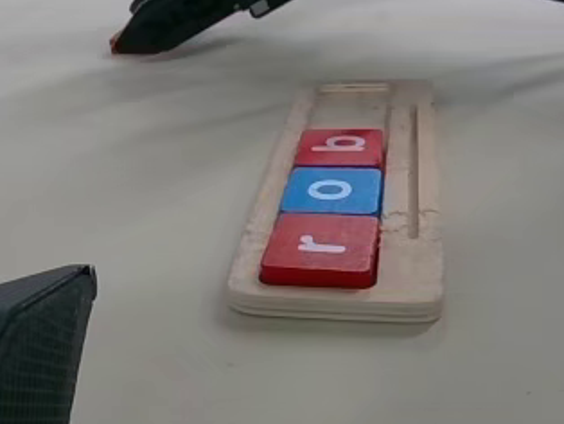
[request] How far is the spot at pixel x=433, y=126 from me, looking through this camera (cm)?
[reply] 27.9 centimetres
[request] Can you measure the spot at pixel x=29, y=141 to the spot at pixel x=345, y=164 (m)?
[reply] 0.148 metres
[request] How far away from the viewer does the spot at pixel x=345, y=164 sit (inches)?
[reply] 9.8 inches
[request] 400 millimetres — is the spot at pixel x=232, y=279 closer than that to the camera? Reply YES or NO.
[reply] YES
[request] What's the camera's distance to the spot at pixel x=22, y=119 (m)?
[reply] 0.331 metres
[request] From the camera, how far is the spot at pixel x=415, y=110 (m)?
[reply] 0.296 metres
